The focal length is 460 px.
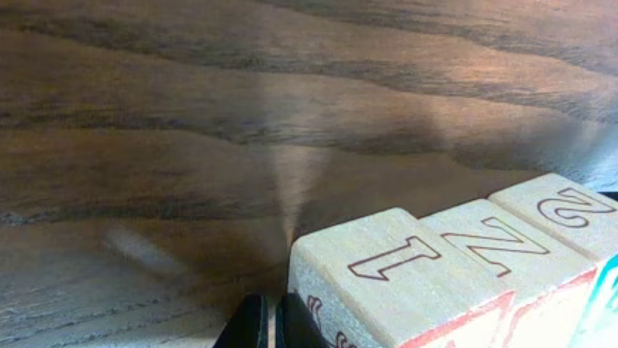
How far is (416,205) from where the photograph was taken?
113 millimetres

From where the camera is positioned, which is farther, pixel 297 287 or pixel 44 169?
pixel 297 287

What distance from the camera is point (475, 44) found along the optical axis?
10.0 cm

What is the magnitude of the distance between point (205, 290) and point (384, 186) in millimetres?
44

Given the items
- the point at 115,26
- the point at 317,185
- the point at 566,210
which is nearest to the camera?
the point at 115,26

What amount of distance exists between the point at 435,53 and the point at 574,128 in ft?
0.227

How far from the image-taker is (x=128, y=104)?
64 millimetres

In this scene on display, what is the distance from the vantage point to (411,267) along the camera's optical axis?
0.089 m

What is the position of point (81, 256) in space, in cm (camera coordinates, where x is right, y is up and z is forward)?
(-3.6, -1.3, 7.1)

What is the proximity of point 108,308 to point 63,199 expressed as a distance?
0.024 m

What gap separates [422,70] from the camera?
94 millimetres

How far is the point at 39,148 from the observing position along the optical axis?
6.0cm

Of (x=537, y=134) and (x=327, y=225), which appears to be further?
(x=537, y=134)

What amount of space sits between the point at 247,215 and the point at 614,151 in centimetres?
13.6

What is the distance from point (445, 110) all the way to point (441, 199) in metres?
0.025

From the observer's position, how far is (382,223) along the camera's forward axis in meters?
0.100

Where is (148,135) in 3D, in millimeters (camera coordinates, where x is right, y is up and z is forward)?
(-24, 6, 68)

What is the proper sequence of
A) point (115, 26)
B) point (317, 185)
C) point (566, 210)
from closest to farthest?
1. point (115, 26)
2. point (317, 185)
3. point (566, 210)

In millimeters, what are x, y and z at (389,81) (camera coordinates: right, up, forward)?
(16, 18, 91)

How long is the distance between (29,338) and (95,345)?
0.038ft

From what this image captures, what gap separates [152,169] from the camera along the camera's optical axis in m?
0.071

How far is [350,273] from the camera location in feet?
0.282
